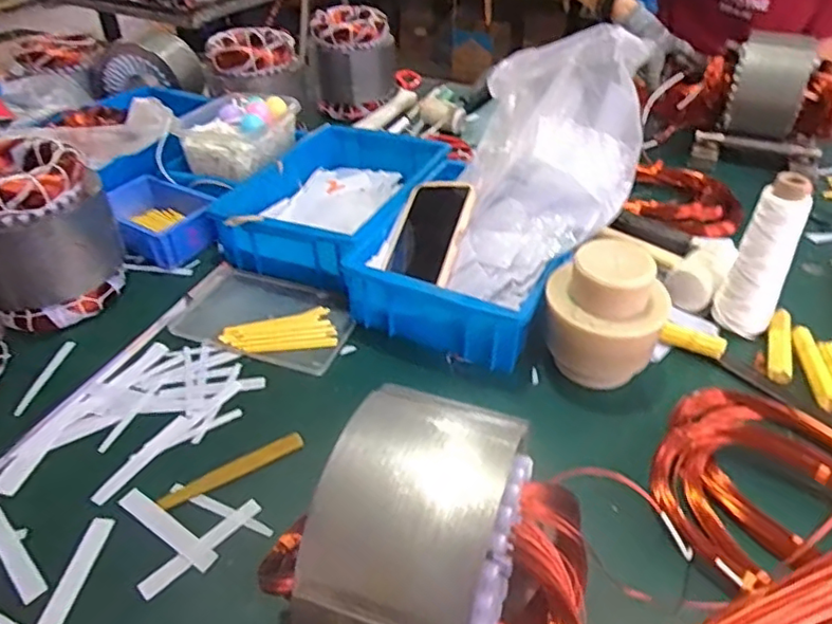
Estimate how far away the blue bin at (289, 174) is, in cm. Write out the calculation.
Opposite edges: (222, 254), (446, 148)
True size: about 31.6 cm
Size in pixels = sqrt((446 - 222)^2 + (254 - 148)^2) = 248 px
Focal length: about 610 px
Depth = focal length * true size / size in pixels = 610 * 31.6 / 248 = 77.7 cm
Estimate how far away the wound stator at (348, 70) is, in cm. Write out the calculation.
Opposite edges: (351, 4), (351, 123)
True size: about 21.5 cm
Size in pixels = 123 - 4 = 119 px
Depth = focal length * true size / size in pixels = 610 * 21.5 / 119 = 110.2 cm
